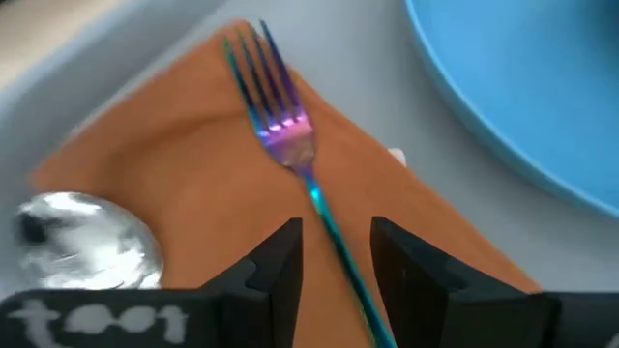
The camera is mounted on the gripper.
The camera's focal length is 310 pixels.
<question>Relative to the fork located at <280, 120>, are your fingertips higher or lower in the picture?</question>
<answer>In the picture, the fingertips appear lower than the fork located at <280, 120>.</answer>
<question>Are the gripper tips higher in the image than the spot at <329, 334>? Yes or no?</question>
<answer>Yes.</answer>
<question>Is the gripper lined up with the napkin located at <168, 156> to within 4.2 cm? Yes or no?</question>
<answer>no</answer>
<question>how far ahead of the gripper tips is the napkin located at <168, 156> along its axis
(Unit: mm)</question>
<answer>About 52 mm, forward only.</answer>
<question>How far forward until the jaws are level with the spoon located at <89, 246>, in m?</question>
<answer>About 0.016 m, forward only.</answer>
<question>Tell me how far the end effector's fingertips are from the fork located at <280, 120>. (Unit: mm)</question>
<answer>About 72 mm.</answer>
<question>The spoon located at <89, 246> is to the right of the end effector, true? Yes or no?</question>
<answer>no</answer>
